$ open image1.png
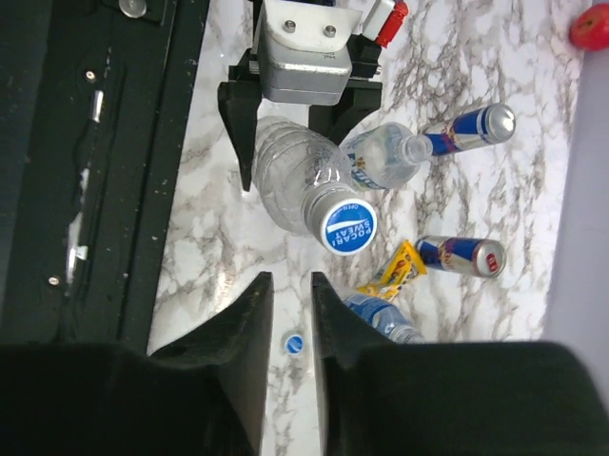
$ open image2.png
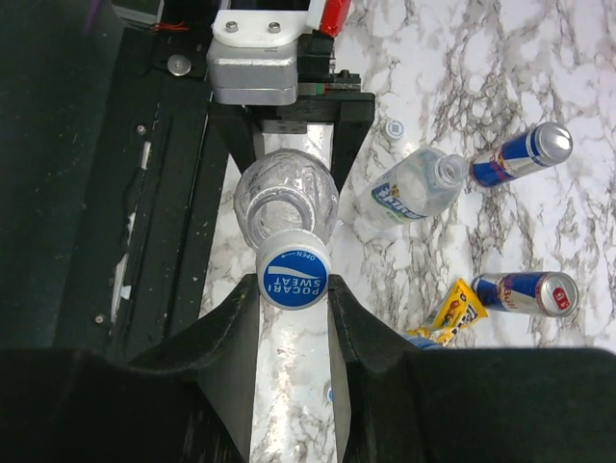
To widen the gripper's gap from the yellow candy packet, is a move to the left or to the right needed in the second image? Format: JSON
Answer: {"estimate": "left"}
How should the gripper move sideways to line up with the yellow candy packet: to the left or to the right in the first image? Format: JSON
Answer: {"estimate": "right"}
